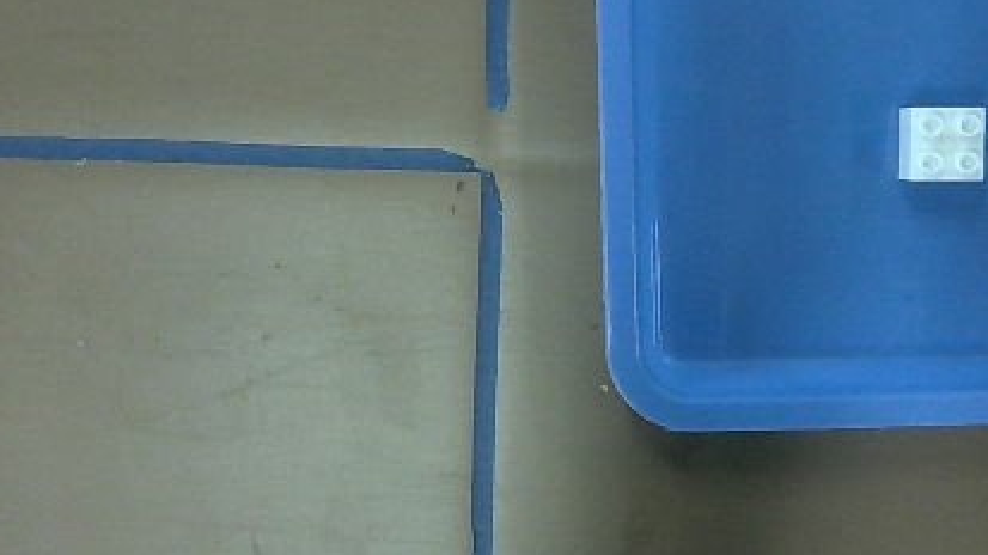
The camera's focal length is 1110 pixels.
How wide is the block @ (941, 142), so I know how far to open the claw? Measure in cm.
About 3.5 centimetres.
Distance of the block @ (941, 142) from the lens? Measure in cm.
48.0 centimetres.
